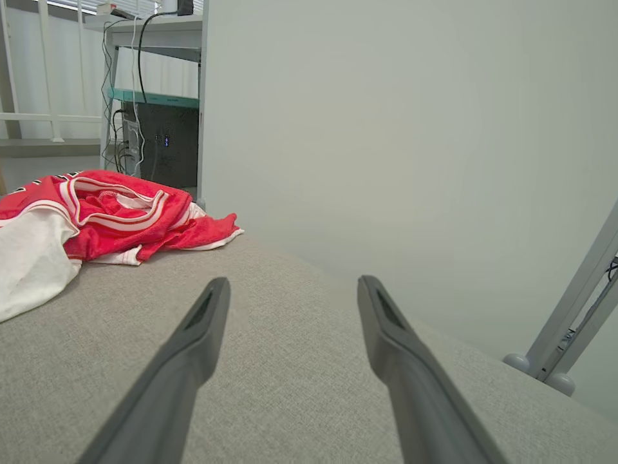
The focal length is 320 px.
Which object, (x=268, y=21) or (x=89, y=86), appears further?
(x=89, y=86)

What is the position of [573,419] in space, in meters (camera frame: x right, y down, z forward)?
(0.223, 0.157, 0.258)

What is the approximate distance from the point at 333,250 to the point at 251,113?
43.2 centimetres

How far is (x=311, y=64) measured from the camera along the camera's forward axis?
0.732m

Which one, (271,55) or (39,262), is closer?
(39,262)

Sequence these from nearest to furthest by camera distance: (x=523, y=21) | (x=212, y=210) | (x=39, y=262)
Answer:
(x=39, y=262)
(x=523, y=21)
(x=212, y=210)

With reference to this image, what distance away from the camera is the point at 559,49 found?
1.580 ft

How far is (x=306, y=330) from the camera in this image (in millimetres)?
299

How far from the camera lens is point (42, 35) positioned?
104.59 inches

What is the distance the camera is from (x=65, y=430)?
0.561ft

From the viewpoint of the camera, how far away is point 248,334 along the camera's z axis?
0.277m

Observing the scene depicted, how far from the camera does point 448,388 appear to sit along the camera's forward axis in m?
0.065

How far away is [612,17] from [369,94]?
363 mm

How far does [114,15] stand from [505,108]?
1880 mm

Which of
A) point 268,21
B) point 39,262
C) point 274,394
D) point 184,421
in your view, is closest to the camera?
point 184,421

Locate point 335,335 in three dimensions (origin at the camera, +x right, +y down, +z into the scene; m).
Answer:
(0.025, 0.100, 0.300)

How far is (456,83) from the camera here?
0.570m

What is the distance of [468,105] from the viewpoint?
1.847 ft

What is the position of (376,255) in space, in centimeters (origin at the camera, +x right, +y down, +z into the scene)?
(14.9, 5.3, 70.9)

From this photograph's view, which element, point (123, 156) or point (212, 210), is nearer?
point (212, 210)

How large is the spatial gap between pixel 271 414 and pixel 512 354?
55.2 centimetres

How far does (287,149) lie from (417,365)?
0.782 m

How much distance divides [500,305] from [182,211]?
0.569 metres
